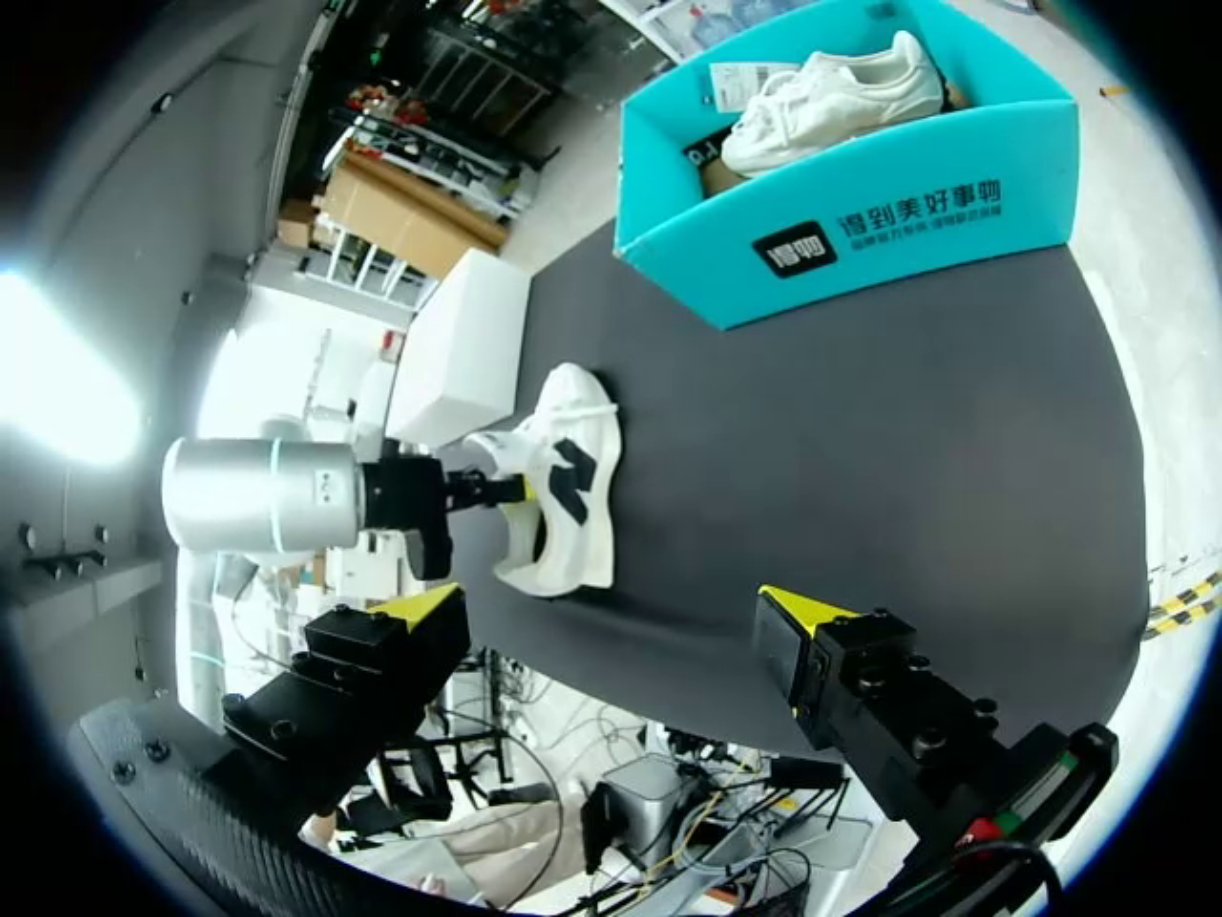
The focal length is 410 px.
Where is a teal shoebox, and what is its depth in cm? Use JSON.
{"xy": [753, 247], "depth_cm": 26.9}
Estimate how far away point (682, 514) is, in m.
0.396
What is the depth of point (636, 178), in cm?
33.3
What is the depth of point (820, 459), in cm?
30.5
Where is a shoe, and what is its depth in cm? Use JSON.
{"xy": [566, 447], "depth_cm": 45.2}
